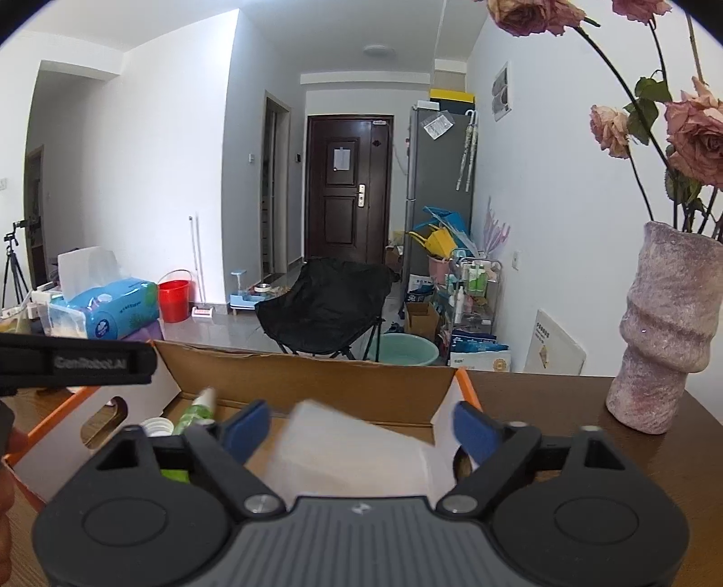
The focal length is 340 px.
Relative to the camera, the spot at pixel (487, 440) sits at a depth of 0.1 meters.
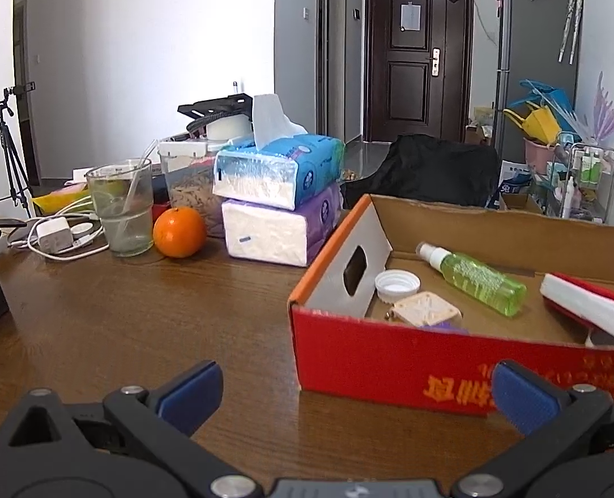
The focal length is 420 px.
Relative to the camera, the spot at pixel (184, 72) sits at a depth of 2.8 meters.
